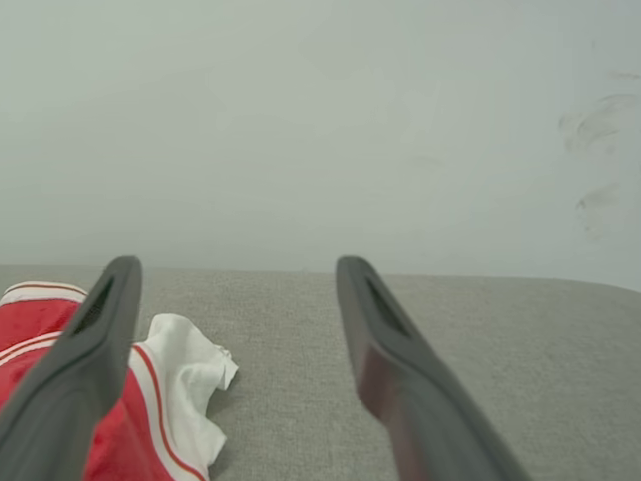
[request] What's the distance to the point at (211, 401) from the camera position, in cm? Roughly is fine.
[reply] 30 cm
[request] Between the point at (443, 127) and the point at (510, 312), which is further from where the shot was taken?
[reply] the point at (443, 127)
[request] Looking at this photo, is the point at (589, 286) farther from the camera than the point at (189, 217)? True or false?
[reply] false
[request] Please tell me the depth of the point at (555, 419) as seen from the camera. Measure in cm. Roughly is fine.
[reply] 32 cm
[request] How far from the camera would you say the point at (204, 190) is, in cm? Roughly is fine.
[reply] 63 cm
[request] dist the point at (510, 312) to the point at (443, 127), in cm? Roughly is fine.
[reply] 27 cm
